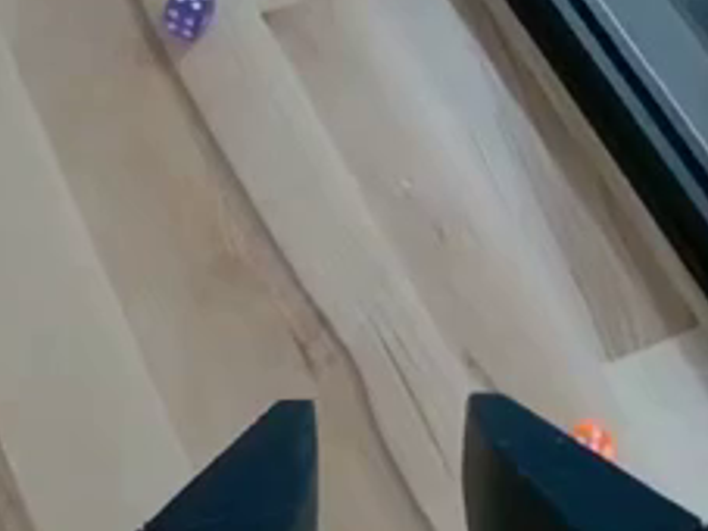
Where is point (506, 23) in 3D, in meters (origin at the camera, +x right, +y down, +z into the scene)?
(0.057, -0.091, 0.388)

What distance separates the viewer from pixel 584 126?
1.218 feet

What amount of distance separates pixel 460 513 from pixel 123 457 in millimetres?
95

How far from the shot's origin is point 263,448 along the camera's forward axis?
3.54 inches

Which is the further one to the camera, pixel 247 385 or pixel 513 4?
pixel 513 4

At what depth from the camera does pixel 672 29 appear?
5.913 ft

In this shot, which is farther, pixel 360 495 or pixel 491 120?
pixel 491 120

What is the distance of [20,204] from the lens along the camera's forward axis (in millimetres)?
298

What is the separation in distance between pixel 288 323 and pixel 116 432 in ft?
0.20

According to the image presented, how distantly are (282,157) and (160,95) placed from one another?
0.147 ft

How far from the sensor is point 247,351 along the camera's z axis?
29.4cm

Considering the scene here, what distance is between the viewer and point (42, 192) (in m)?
0.30

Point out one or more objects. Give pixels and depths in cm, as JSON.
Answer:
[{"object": "tiny purple die", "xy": [188, 7], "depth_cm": 33.7}]

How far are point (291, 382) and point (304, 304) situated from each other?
0.086 feet

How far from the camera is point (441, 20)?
381 millimetres

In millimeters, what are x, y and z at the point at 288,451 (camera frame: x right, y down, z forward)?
(-6, 16, 89)

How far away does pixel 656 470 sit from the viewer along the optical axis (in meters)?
0.31
